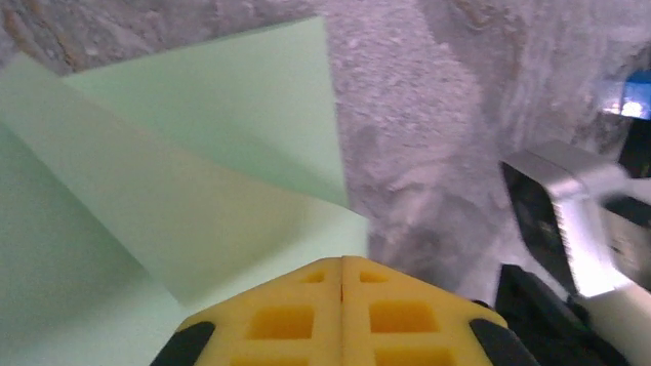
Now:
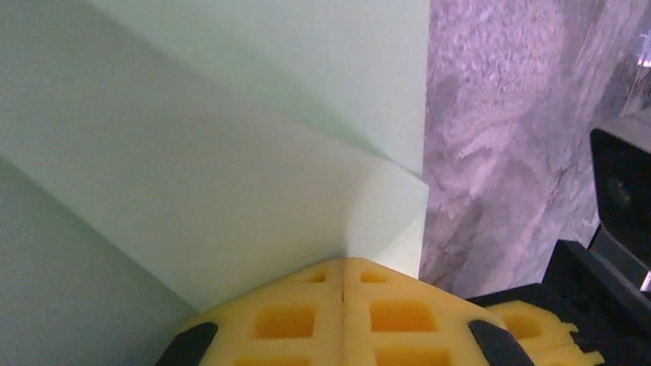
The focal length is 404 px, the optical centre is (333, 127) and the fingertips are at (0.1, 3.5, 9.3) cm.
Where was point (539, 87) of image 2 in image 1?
[464, 133]
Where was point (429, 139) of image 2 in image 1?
[355, 175]
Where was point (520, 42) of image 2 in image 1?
[433, 98]
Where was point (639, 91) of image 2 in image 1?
[589, 135]
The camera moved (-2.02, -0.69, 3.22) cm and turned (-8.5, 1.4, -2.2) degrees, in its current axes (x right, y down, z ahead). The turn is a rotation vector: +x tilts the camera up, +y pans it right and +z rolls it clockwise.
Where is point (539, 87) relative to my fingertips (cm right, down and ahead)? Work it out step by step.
In image 1: (464, 133)
Lens distortion: small
Without the rotation = (464, 133) rotated by (8.5, -1.4, 2.2) degrees = (455, 78)
Parallax in x = 455 − 539 = -84 px
Pixels from centre = 455 − 333 = 122 px
Depth = (focal length × move right − pixels from centre × move ahead) / parallax = (404 × (-2.02) − 122 × 3.22) / (-84) = (-816.08 − 392.84) / (-84) = -1208.92 / (-84) = 14.4 cm
Right of the camera = (x − centre x) × depth / focal length = (539 − 333) × 14.4 / 404 = 7.3 cm
Down from the camera = (y − centre y) × depth / focal length = (87 − 127) × 14.4 / 404 = -1.4 cm
From the fingertips = (right, down, depth) − fingertips = (7.3, -1.4, 14.4) − (0.1, 3.5, 9.3) = (7.2, -4.9, 5.1) cm
Between the fingers? no
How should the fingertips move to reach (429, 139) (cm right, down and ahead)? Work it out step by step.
In image 1: (355, 175)
Lens distortion: small
Without the rotation = (355, 175) rotated by (8.5, -1.4, 2.2) degrees = (344, 115)
Parallax in x = 344 − 429 = -85 px
Pixels from centre = 344 − 333 = 11 px
Depth = (focal length × move right − pixels from centre × move ahead) / parallax = (404 × (-2.02) − 11 × 3.22) / (-85) = (-816.08 − 35.42) / (-85) = -851.5 / (-85) = 10.0 cm
Right of the camera = (x − centre x) × depth / focal length = (429 − 333) × 10.0 / 404 = 2.4 cm
Down from the camera = (y − centre y) × depth / focal length = (139 − 127) × 10.0 / 404 = 0.3 cm
From the fingertips = (right, down, depth) − fingertips = (2.4, 0.3, 10.0) − (0.1, 3.5, 9.3) = (2.3, -3.2, 0.7) cm
Between the fingers? no
